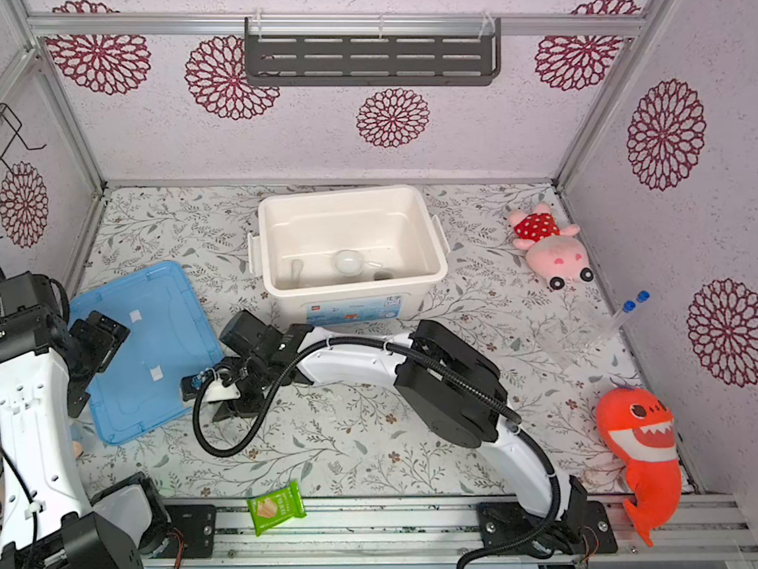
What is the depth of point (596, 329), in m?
0.976
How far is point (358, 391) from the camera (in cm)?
90.0
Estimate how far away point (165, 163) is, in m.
1.239
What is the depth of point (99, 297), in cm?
101.5
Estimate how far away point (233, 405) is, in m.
0.787
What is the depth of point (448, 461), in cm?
82.4
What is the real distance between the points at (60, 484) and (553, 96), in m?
1.149
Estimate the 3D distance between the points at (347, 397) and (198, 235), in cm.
50.2
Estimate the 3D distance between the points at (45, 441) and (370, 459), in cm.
55.4
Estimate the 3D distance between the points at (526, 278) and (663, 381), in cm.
31.0
